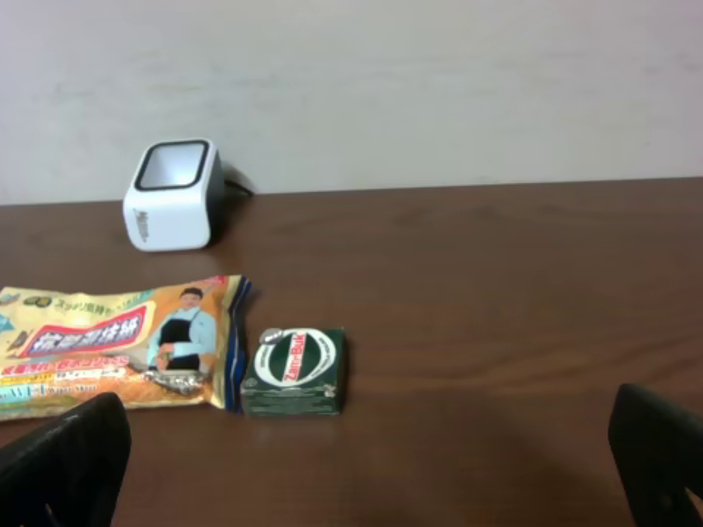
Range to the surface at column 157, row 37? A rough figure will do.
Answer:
The camera is 55 centimetres from the surface at column 157, row 37.
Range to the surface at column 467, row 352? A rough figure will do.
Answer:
The surface at column 467, row 352 sits about 35 centimetres away.
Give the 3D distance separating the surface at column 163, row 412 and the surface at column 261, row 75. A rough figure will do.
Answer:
Somewhere around 40 centimetres.
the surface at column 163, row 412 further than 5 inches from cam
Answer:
Yep.
